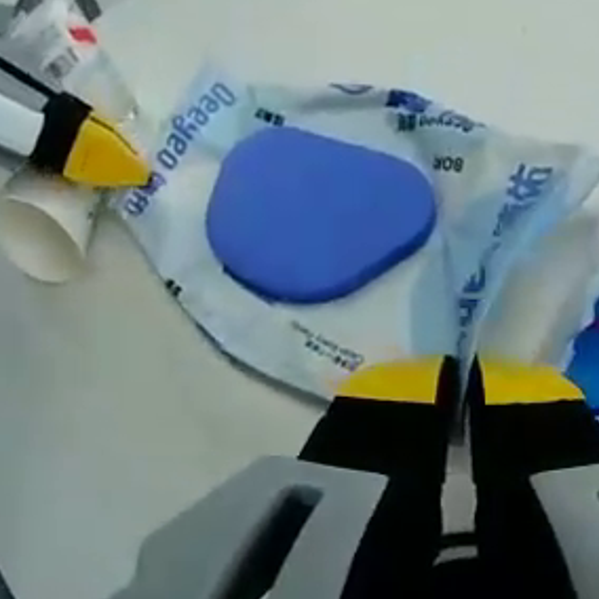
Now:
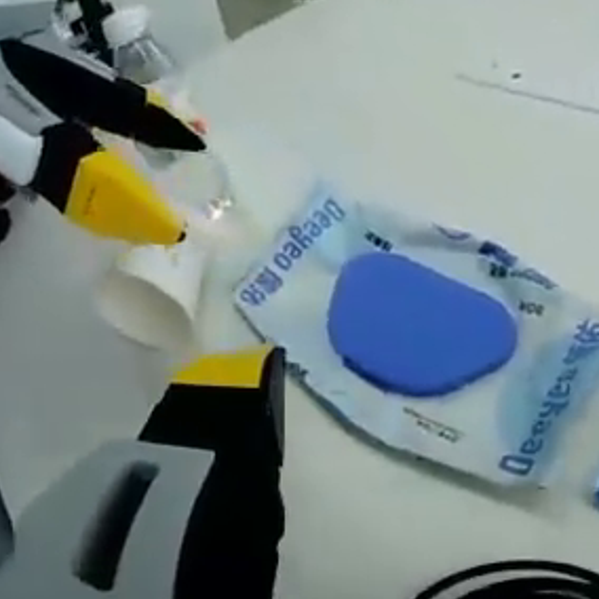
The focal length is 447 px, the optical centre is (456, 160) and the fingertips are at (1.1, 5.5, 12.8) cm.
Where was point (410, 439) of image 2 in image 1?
[295, 367]
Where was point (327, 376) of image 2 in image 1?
[202, 292]
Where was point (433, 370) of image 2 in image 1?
[329, 266]
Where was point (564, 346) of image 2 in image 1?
[493, 209]
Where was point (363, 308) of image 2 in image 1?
[248, 199]
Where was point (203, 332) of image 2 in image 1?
[95, 256]
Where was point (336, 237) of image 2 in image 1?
[225, 122]
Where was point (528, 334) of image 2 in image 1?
[446, 198]
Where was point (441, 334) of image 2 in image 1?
[340, 215]
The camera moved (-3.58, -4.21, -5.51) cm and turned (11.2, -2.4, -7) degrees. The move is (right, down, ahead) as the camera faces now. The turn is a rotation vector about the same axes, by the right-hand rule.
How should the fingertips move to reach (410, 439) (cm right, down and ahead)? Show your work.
Same point in image 1: (295, 367)
Lens distortion: too large to triangulate
Depth: about 17.0 cm
Right of the camera: about -2.1 cm
Down from the camera: about 12.5 cm
Offset = (right, down, depth) - fingertips = (-2.1, 12.5, 17.0) - (1.1, 5.5, 12.8) = (-3.2, 7.0, 4.2) cm
Between the fingers? no
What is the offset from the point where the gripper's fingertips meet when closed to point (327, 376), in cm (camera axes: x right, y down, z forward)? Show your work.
Same point in image 1: (202, 292)
Lens distortion: too large to triangulate
Depth: about 19.8 cm
Right of the camera: about -6.4 cm
Down from the camera: about 10.8 cm
Offset = (right, down, depth) - fingertips = (-6.4, 10.8, 19.8) - (1.1, 5.5, 12.8) = (-7.5, 5.3, 7.0) cm
Between the fingers? no
